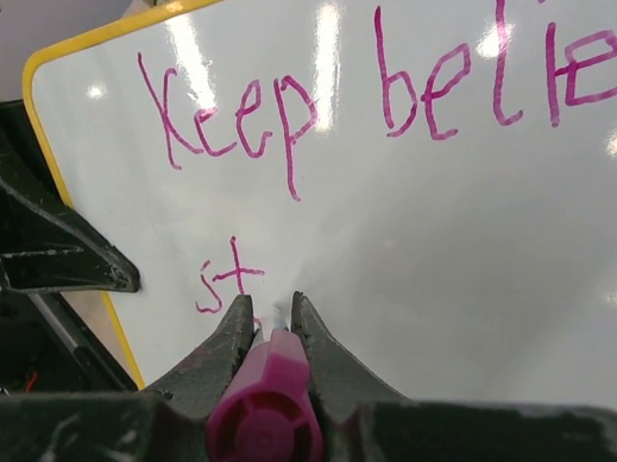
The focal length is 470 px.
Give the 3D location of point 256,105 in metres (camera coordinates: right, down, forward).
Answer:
(-0.020, -0.048, 0.180)

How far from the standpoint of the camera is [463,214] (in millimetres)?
162

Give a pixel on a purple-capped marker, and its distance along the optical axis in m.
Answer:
(265, 426), 0.067 m

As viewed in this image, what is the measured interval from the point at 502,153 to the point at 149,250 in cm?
17.3

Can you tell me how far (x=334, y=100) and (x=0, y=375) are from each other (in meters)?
0.418

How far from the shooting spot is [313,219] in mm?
189

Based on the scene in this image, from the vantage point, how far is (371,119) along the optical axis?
0.534 feet

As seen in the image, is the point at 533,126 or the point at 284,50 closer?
the point at 533,126

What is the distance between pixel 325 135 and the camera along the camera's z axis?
6.79 inches

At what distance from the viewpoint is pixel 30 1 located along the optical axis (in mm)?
597

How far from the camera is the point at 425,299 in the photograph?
181 mm

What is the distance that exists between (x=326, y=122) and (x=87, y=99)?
12.2 cm

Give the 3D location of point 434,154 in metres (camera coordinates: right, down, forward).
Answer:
(0.042, -0.025, 0.158)

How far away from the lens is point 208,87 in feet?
0.609

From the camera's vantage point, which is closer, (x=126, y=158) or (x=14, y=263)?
(x=126, y=158)

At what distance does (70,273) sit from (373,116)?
0.195 m

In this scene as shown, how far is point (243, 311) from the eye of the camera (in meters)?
0.128

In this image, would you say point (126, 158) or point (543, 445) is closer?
point (543, 445)
